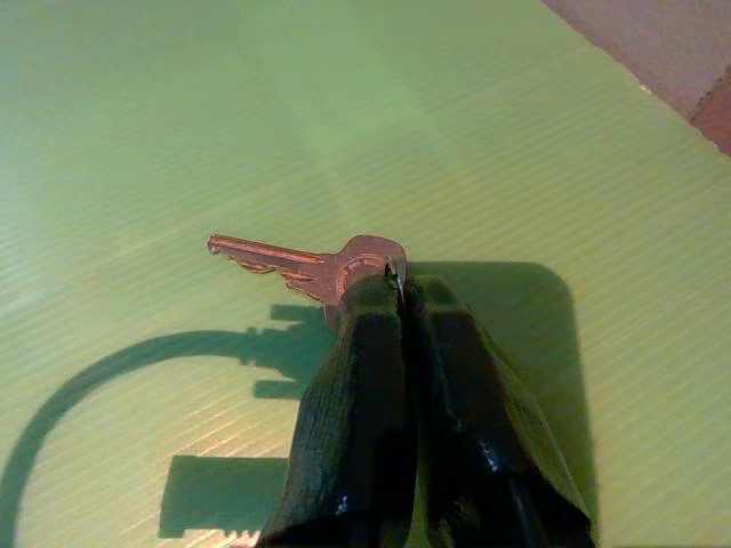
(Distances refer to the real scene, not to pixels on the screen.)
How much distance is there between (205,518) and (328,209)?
0.080 meters

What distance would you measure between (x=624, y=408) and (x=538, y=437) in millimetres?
57

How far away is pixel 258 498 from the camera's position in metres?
0.098

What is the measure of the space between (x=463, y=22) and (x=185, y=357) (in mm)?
143

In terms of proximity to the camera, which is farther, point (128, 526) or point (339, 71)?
point (339, 71)

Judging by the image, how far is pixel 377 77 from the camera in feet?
0.498

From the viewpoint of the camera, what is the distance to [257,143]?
14.1cm

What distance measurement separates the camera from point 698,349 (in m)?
0.111

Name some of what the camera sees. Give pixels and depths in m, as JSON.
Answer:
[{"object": "single brass key", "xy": [292, 259], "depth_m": 0.122}]

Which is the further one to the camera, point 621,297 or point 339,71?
point 339,71

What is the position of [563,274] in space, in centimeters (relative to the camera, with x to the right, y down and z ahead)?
(5.2, 0.1, 12.2)

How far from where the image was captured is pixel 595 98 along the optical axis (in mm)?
146

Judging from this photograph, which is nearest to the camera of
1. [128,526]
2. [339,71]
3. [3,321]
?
[128,526]

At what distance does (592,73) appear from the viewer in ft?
0.493

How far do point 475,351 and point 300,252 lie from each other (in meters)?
0.065

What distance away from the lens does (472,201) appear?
0.132 meters

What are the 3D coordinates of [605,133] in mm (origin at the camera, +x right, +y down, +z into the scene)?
(73, -43, 141)

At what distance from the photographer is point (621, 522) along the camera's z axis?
0.095 m
